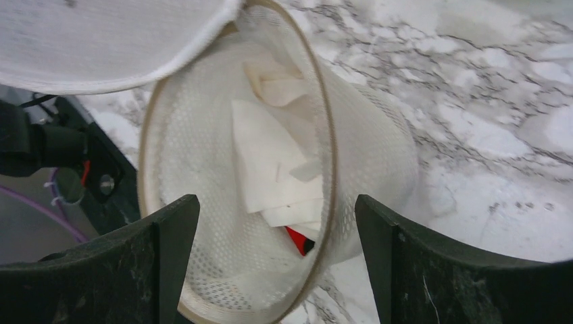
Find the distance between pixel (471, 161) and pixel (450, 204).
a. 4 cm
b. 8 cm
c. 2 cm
a.
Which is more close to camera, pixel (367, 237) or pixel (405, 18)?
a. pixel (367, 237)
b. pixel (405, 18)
a.
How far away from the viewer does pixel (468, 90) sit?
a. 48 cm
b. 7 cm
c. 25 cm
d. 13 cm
c.
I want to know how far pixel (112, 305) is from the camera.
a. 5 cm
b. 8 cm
b.
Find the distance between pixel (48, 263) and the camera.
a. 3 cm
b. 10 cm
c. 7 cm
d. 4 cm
c.
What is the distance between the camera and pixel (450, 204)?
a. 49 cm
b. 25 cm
b.
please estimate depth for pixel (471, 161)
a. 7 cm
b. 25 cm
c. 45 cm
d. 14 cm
b.
